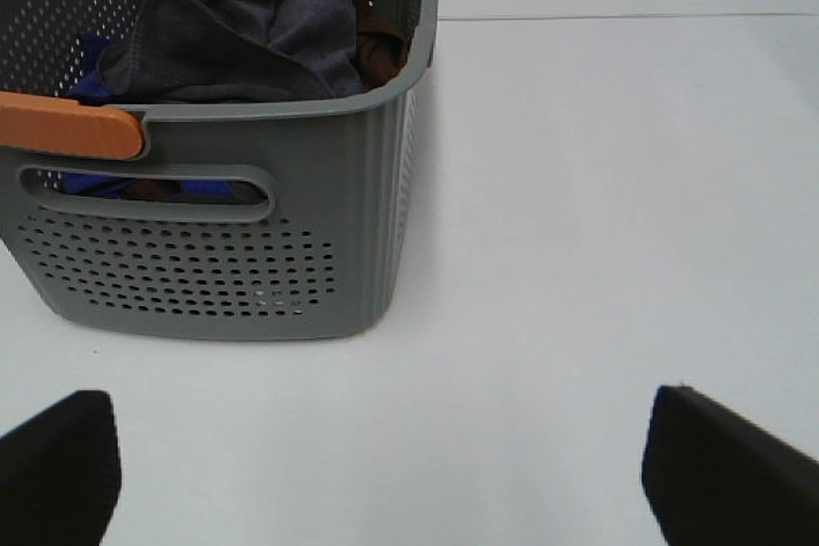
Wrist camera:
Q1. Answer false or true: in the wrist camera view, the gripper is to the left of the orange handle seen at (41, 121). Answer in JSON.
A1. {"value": "false"}

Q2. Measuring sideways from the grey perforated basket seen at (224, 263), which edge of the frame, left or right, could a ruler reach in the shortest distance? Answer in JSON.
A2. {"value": "left"}

